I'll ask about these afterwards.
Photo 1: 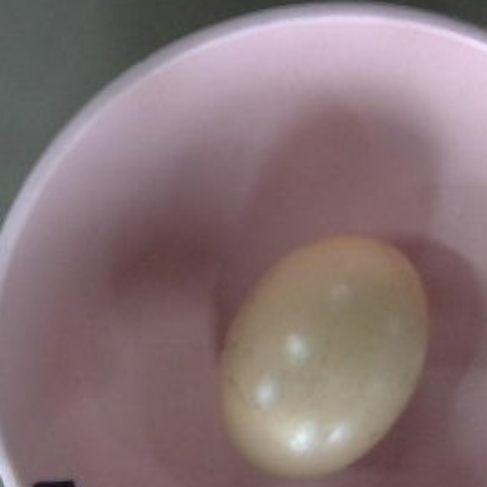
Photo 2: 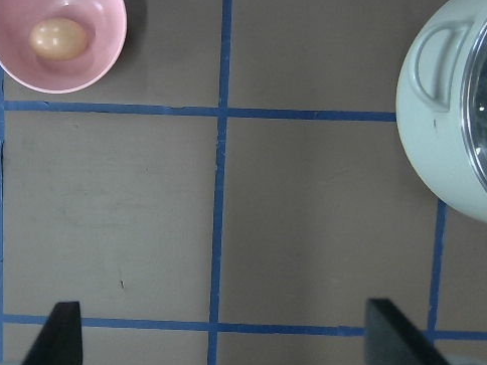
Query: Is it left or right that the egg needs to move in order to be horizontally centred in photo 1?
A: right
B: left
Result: B
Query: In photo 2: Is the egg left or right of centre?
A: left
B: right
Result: A
